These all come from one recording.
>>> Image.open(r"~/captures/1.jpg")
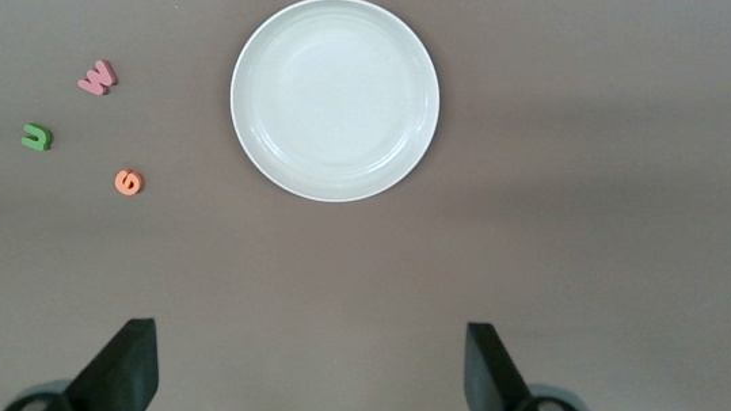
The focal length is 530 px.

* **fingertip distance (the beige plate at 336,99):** 37.0 cm
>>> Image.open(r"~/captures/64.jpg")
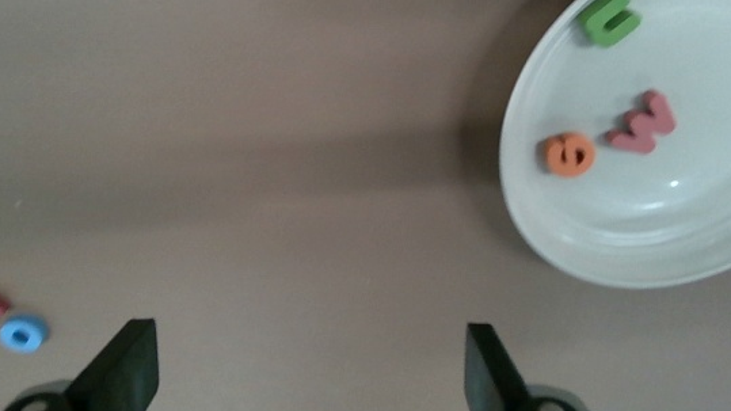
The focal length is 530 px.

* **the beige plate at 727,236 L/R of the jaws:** Right
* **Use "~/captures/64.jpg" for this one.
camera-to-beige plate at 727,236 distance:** 30.7 cm
